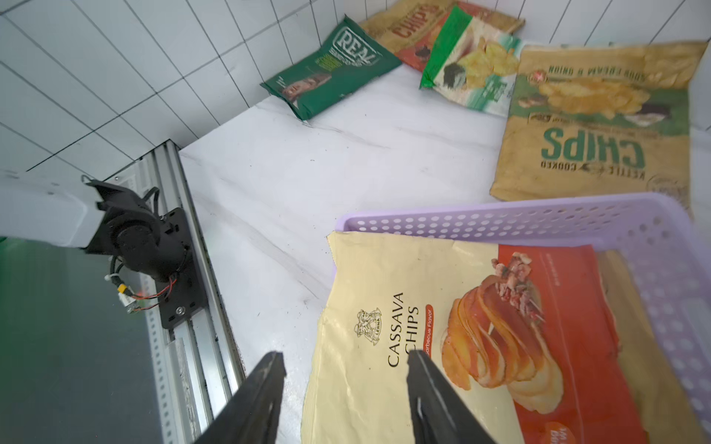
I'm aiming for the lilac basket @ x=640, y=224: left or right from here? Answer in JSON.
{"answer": "right"}
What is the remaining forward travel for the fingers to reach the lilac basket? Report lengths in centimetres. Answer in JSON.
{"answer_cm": 17.3}
